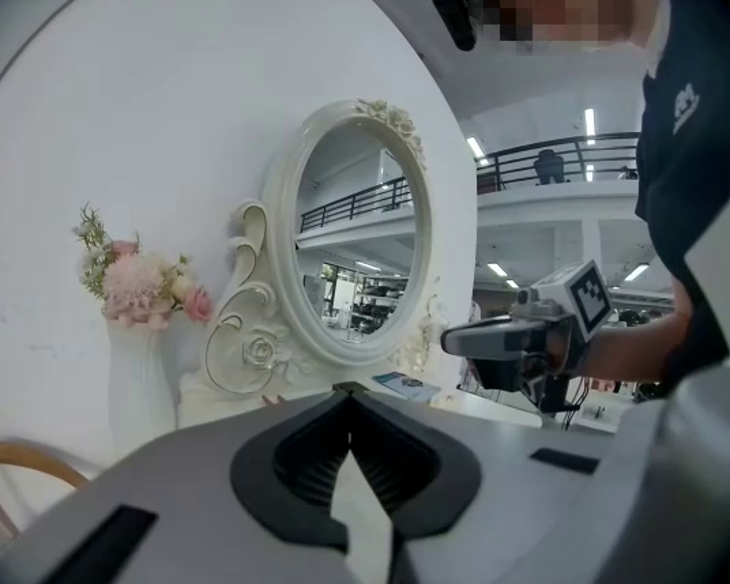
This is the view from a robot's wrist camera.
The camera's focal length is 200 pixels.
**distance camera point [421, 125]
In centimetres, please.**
63.5 centimetres

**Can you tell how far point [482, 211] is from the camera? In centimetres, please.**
289.8 centimetres

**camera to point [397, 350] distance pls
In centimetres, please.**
57.9 centimetres

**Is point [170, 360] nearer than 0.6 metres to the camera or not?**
Yes

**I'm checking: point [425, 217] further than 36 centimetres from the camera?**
Yes

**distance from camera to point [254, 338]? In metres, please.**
0.291 metres

